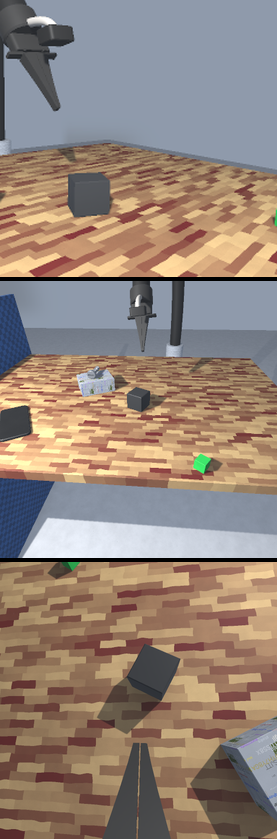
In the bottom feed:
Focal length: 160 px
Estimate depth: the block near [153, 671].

203 mm

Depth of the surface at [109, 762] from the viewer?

240 mm

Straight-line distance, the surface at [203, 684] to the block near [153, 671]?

91 mm

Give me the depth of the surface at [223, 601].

264 mm

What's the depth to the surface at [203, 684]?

244 mm

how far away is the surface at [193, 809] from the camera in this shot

217 mm

